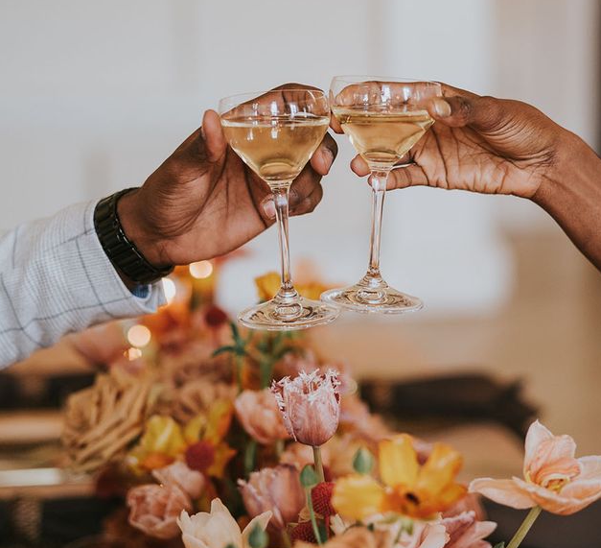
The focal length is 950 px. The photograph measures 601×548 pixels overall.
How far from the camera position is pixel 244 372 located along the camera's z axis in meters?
1.13

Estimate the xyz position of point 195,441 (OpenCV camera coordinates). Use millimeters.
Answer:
(-108, 171, 973)

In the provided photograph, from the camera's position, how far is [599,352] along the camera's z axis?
4.99m

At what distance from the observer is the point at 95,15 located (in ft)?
17.5

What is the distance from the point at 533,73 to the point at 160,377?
807 centimetres

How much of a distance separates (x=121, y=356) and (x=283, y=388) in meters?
0.75

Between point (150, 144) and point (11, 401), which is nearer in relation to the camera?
point (11, 401)

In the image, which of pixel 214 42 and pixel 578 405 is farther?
pixel 214 42

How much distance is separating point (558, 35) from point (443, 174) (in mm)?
8271

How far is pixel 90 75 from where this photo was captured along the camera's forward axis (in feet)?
17.7

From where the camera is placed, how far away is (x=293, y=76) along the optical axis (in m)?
5.50

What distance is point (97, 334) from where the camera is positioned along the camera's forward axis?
135cm

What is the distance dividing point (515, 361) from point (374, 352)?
2.66 meters

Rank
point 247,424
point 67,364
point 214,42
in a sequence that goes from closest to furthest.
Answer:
point 247,424 < point 67,364 < point 214,42

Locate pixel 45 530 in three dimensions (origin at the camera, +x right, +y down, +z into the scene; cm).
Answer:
(-36, 36, 133)

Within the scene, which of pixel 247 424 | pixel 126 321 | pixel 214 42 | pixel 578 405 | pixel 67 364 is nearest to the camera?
pixel 247 424

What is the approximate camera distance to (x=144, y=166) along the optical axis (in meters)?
5.53

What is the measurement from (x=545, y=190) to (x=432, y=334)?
14.1 feet

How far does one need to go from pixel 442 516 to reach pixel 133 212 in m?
0.49

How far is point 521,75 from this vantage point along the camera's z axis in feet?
28.6

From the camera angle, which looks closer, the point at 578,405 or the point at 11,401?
the point at 11,401

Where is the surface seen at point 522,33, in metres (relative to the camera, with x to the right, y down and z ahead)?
(2.03, -2.20, 8.72)

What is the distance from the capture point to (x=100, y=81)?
540 cm
